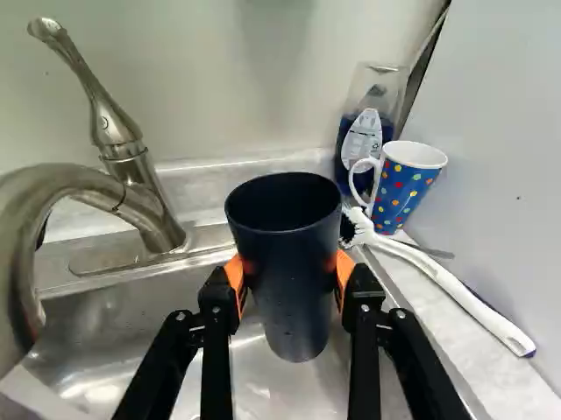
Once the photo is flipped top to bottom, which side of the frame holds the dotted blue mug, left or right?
Right

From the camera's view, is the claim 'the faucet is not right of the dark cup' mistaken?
No

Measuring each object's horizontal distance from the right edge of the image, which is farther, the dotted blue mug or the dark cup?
The dark cup

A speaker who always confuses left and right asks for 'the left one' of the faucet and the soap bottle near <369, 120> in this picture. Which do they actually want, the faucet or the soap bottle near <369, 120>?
The soap bottle

